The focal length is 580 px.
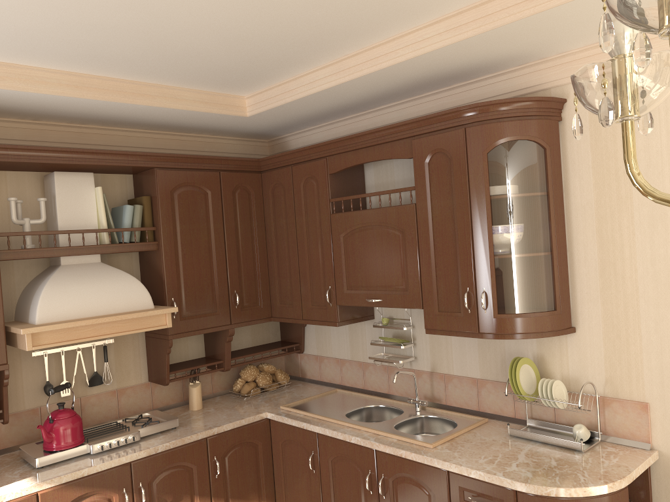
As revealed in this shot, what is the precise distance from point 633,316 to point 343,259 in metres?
1.43

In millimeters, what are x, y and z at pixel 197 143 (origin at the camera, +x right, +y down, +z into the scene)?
(-868, -681, 3674)

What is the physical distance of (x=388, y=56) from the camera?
248 cm

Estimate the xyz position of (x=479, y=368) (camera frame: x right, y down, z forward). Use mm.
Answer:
(729, 597, 2932)

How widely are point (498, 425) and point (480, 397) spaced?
0.62 feet

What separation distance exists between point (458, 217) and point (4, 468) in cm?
237

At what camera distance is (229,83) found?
2.94 metres

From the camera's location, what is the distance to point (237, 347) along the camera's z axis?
3.84m

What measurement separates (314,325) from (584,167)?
2008mm

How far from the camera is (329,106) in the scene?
3.16 meters

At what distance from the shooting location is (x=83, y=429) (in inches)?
118

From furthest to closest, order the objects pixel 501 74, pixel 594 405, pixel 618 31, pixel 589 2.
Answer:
pixel 501 74
pixel 594 405
pixel 589 2
pixel 618 31

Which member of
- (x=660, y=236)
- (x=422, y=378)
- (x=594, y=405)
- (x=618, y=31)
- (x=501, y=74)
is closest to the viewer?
(x=618, y=31)

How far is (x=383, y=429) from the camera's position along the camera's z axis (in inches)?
111

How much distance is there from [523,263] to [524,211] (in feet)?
0.72

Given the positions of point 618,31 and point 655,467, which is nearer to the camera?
point 618,31

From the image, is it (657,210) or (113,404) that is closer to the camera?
(657,210)

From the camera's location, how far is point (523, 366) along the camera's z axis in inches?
103

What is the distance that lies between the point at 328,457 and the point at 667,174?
1.99 m

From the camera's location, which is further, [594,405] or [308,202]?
[308,202]

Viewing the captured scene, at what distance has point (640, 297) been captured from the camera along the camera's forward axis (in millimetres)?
2352

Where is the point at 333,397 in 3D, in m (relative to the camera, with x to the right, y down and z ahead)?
(-0.01, 0.87, 3.46)

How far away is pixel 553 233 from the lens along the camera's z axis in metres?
2.49
